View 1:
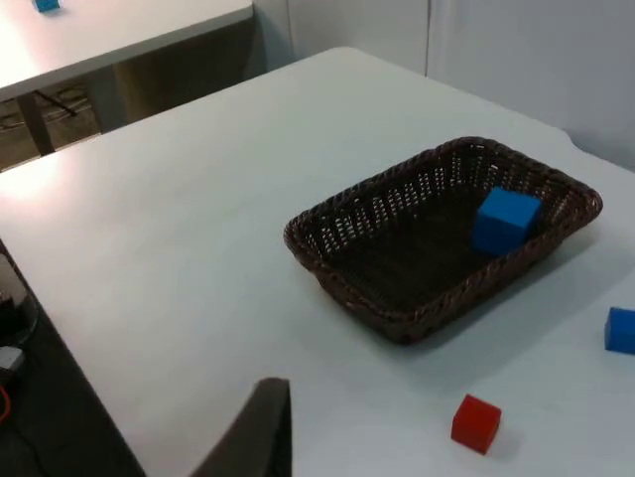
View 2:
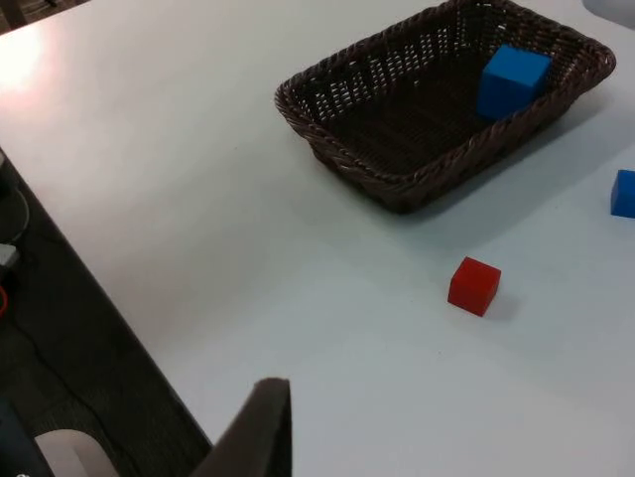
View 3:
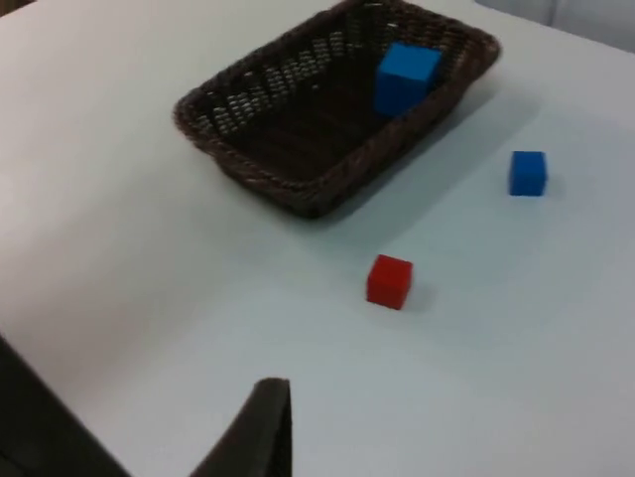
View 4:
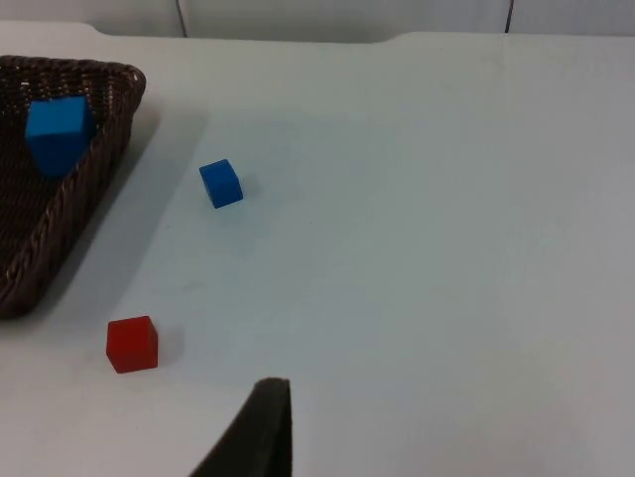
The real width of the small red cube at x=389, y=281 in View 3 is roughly 0.033 metres.
